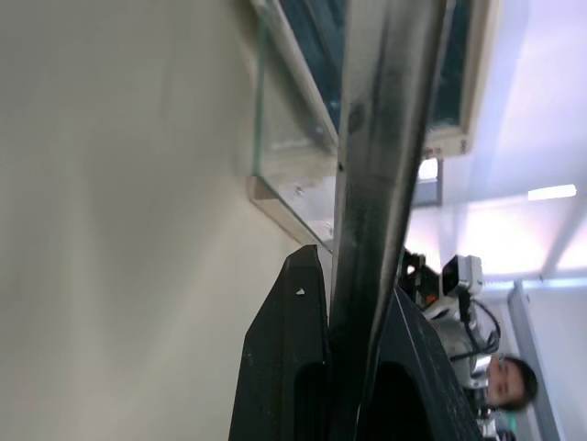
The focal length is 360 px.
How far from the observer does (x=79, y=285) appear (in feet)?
0.42

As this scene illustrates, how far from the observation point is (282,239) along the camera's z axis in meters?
0.33

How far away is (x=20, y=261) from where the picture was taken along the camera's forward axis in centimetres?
10.9

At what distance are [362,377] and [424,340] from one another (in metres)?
0.01

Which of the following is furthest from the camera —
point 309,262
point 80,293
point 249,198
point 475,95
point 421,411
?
point 475,95

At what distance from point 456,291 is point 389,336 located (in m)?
0.34

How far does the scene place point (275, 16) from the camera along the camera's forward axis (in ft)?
0.91

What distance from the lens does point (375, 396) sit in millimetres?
63

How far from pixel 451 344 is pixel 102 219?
14.21 inches

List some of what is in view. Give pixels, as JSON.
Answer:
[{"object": "person", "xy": [500, 380]}]

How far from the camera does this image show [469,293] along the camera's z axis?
359 millimetres

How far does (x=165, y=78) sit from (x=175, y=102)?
0.01 meters

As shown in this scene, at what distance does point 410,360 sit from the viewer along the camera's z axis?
0.06 metres

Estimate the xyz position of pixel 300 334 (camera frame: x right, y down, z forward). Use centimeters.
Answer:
(0.1, 2.0, 6.5)

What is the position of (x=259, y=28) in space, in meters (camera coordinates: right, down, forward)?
(-0.028, -0.161, 0.298)

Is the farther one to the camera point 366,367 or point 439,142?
point 439,142

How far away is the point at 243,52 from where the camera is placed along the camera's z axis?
0.28 metres

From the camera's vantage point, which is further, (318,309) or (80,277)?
(80,277)
